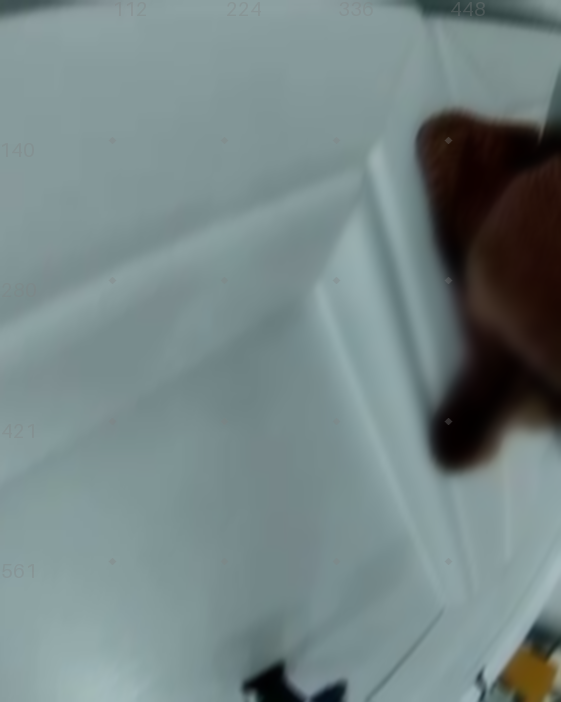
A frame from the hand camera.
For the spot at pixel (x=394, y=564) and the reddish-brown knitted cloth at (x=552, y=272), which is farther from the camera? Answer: My answer is the spot at pixel (x=394, y=564).
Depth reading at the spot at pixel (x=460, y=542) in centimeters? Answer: Looks like 11.7 cm.
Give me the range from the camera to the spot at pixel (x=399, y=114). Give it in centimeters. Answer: Approximately 6.8 cm.
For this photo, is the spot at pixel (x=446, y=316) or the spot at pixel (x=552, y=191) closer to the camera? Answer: Should be the spot at pixel (x=552, y=191).
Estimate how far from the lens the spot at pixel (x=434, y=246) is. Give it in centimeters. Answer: 7.9 cm from the camera.
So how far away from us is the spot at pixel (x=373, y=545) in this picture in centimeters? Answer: Somewhere near 8.6 cm.
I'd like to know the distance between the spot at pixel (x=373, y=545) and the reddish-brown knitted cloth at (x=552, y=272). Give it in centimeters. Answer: Around 7.6 cm, point to point.
